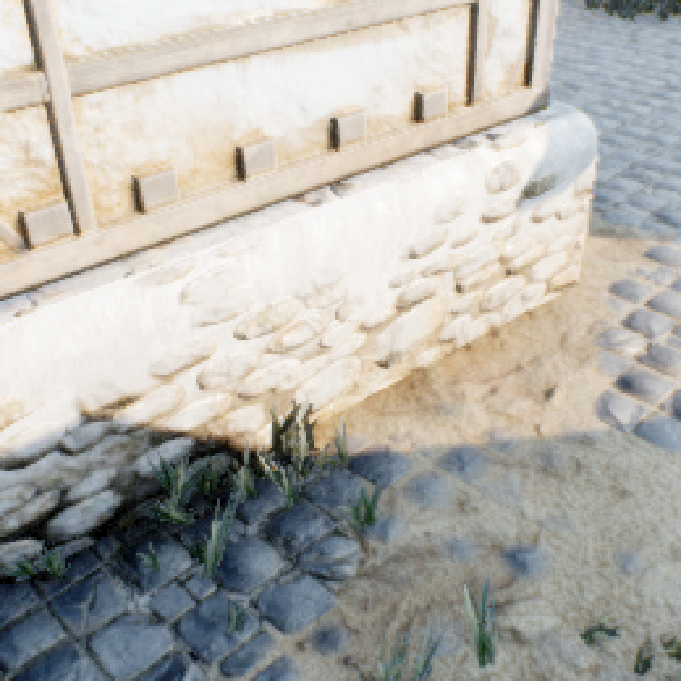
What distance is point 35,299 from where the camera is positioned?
2.82 m

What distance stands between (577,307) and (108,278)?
2662 millimetres

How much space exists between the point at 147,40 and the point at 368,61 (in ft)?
3.34

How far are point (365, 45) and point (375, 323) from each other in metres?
1.19

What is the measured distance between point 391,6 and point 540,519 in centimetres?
213

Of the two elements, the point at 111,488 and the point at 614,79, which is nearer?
the point at 111,488

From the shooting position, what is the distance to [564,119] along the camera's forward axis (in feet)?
13.7

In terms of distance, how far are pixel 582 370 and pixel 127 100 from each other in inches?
97.4

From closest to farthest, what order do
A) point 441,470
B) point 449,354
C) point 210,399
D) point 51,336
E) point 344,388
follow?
point 51,336
point 210,399
point 441,470
point 344,388
point 449,354

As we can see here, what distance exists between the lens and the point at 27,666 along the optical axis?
9.21 ft

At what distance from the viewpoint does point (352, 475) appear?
139 inches

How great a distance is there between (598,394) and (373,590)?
1552 mm

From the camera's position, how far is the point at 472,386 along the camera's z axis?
4009 millimetres

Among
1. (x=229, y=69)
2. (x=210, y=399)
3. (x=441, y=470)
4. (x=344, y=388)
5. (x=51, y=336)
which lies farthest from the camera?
(x=344, y=388)

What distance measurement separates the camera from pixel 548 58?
4136 millimetres

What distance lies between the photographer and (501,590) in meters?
3.02

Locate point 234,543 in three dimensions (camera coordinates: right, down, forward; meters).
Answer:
(-0.41, 0.77, 3.23)

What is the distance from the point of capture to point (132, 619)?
2.95 metres

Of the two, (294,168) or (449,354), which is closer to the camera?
(294,168)

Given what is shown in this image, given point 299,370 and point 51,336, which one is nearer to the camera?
point 51,336

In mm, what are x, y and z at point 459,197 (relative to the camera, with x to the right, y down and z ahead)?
(537, -654, 3779)

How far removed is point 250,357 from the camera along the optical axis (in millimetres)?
3358

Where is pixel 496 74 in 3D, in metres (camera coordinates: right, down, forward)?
(0.75, -1.29, 4.00)
